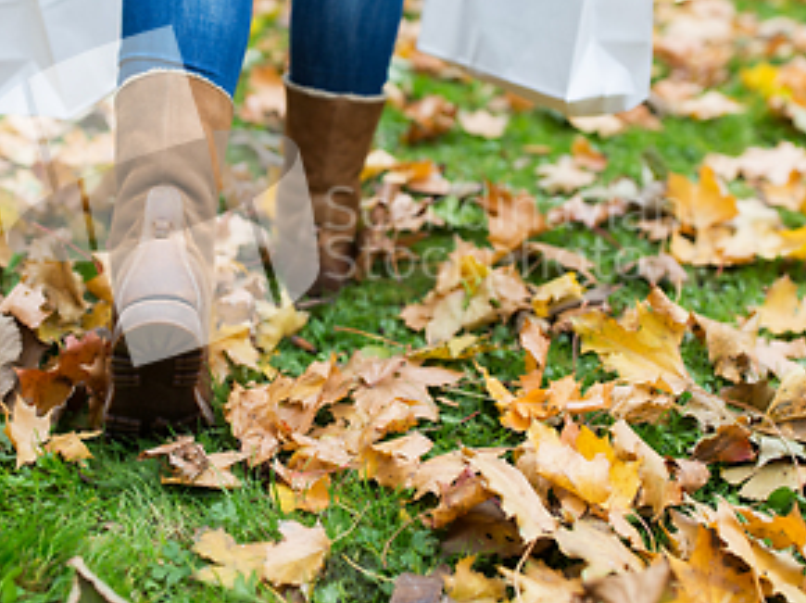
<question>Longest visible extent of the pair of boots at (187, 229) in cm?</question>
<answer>32.1 centimeters</answer>
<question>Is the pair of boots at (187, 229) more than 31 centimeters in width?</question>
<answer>no</answer>
